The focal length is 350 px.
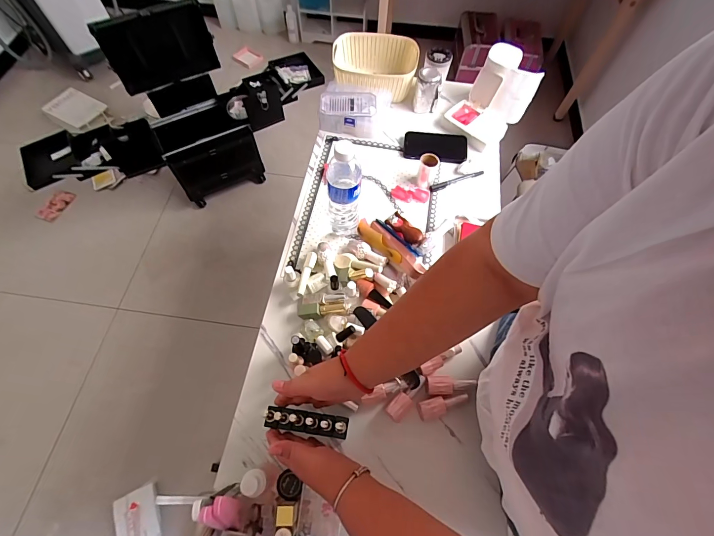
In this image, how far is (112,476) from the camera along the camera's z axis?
43.89 inches

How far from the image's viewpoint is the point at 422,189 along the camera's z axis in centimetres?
78.6

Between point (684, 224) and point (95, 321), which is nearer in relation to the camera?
point (684, 224)

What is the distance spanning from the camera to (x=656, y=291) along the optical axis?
191mm

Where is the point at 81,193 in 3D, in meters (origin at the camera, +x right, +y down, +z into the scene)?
(-1.281, -0.348, 1.620)

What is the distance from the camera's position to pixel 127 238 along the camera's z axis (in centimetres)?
153.4

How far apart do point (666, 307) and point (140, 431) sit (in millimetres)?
1422

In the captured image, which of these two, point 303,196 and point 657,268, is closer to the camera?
point 657,268

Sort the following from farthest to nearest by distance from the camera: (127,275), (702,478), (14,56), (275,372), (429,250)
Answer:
(14,56), (127,275), (429,250), (275,372), (702,478)

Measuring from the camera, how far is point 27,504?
1050 millimetres

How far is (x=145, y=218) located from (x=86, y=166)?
0.37 meters

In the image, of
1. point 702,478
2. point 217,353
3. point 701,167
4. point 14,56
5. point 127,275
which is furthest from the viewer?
point 14,56

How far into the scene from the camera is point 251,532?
450mm

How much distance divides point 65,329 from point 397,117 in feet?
4.66

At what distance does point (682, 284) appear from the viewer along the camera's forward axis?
0.598ft

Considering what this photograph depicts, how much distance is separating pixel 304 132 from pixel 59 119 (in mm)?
1273

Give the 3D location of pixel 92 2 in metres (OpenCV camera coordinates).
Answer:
(-1.343, -1.349, 1.768)

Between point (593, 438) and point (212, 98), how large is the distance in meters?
1.67

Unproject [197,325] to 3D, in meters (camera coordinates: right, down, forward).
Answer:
(-0.628, 0.225, 1.370)

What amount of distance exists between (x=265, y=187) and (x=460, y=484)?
58.53 inches

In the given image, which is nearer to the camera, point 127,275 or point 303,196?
point 303,196

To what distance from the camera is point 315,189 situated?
787 mm

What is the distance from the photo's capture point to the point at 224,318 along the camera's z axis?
1412 millimetres
